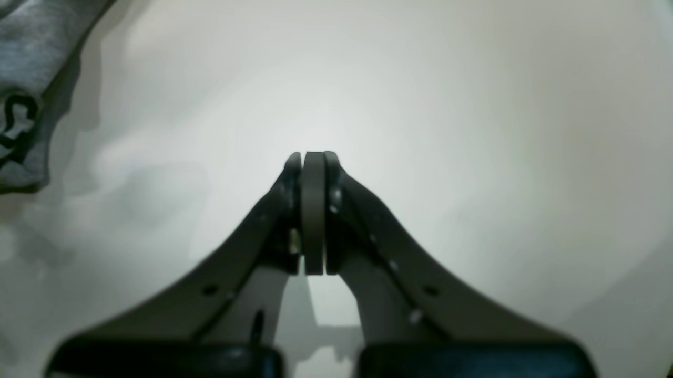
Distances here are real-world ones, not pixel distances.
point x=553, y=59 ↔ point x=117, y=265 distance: 14.2 in
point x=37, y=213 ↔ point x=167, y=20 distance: 5.7 in
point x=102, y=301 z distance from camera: 7.0 in
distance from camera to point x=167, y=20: 7.3 in
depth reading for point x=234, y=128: 7.6 in
